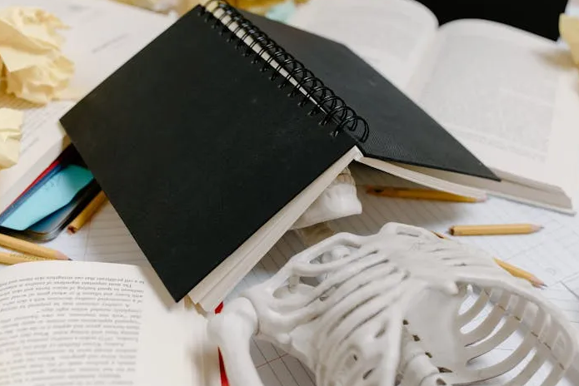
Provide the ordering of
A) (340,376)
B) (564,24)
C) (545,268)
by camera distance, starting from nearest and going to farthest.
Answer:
(340,376), (545,268), (564,24)

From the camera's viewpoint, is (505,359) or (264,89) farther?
(264,89)

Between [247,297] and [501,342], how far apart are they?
21cm

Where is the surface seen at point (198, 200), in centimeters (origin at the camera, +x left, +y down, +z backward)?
(8, 1, -55)

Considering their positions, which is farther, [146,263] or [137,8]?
[137,8]

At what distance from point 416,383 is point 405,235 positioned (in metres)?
0.11

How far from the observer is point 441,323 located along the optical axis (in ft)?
1.52

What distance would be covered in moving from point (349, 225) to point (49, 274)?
0.96 feet

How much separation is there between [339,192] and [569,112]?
1.37 feet

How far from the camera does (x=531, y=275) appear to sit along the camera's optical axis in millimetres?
598

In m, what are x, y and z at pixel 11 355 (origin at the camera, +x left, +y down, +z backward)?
(0.20, 0.12, -0.46)

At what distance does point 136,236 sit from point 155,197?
0.13 feet

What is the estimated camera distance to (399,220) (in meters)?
0.66

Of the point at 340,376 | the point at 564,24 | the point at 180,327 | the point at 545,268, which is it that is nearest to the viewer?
the point at 340,376

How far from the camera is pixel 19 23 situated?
706 millimetres

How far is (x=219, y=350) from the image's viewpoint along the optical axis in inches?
19.8

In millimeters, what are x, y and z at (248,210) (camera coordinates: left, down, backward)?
(34, 14, -521)

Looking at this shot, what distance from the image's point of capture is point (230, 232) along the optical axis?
52 centimetres

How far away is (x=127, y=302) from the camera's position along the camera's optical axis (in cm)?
52

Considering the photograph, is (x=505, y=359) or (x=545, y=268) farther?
(x=545, y=268)

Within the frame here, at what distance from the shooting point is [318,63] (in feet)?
2.17

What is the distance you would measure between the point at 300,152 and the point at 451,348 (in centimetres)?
20

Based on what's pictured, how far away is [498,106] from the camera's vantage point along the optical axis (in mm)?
780
